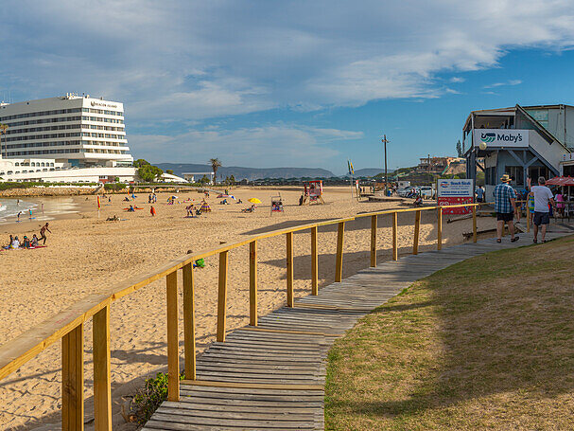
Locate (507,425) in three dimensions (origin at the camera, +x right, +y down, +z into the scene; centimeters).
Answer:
(129, 124, 350)

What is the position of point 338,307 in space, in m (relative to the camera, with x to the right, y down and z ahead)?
(0.60, 1.11, 6.90)

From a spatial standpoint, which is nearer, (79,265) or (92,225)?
(79,265)

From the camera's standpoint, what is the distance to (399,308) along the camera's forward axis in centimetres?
675

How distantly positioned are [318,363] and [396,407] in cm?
104

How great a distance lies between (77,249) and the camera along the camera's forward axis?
21.5 m

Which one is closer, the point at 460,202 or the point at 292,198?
the point at 460,202

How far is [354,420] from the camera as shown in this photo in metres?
3.73

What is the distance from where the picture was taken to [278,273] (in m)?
13.5

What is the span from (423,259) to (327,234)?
415 inches

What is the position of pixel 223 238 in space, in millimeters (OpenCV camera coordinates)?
(-2626, 932, 22772)

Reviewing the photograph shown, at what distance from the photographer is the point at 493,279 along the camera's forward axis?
7625 millimetres

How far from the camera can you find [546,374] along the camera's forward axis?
13.6 feet

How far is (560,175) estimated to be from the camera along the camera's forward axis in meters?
28.6

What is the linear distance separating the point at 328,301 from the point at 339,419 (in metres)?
3.47

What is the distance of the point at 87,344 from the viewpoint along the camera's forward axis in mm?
8252

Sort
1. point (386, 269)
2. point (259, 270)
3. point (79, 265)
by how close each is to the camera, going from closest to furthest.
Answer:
point (386, 269)
point (259, 270)
point (79, 265)

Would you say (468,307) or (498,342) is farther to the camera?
(468,307)

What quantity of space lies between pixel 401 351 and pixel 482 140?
2356cm

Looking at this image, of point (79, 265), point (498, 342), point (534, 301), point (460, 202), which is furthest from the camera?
point (460, 202)

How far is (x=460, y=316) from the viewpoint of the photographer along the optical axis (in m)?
5.98

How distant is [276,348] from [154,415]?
1.66m

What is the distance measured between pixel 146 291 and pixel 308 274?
380 centimetres
